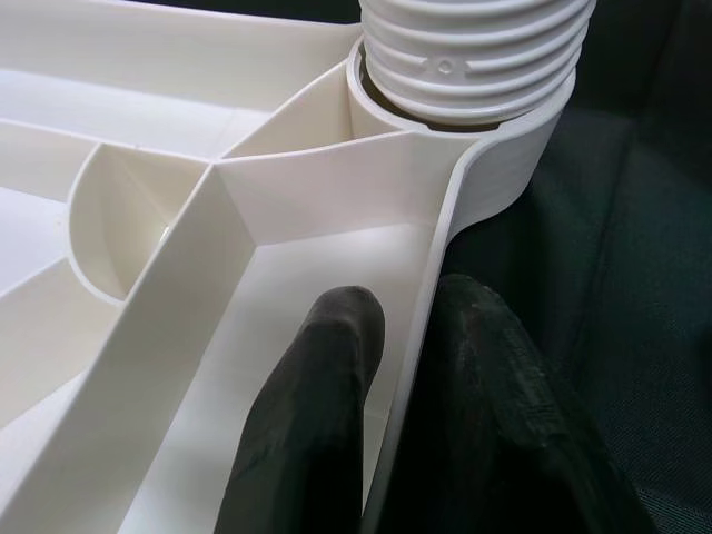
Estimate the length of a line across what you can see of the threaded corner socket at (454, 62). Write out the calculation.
Physical size ≈ 4.8 cm
Edges: (364, 62), (575, 62)
Size in pixels = 575 - 364 = 211 px
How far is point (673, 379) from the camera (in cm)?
11.0
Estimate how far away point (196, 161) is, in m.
0.128
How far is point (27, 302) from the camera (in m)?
0.116
